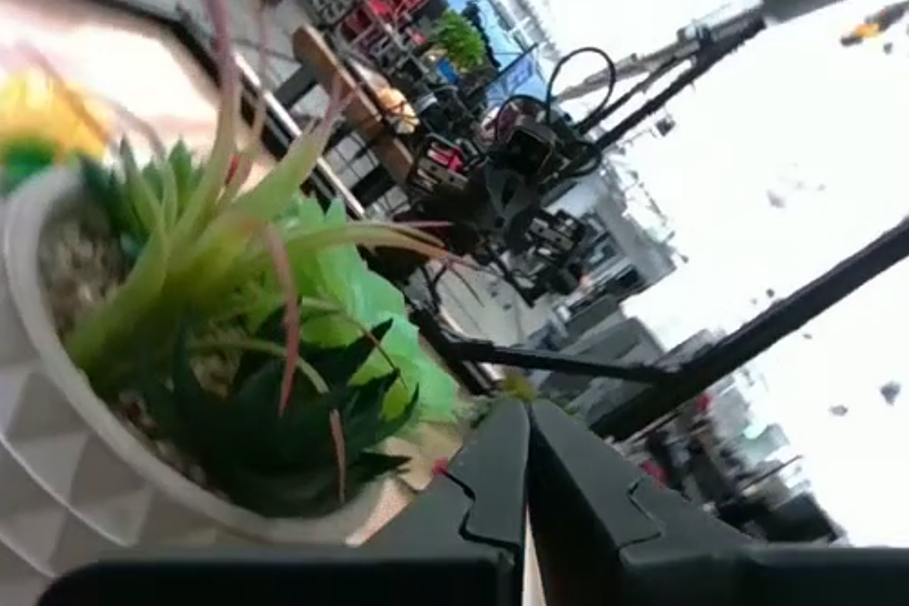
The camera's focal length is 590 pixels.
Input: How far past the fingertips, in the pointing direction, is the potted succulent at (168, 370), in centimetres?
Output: 2.1
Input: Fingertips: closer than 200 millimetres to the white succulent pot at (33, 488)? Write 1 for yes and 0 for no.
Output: 1
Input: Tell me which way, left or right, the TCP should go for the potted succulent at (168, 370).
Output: left
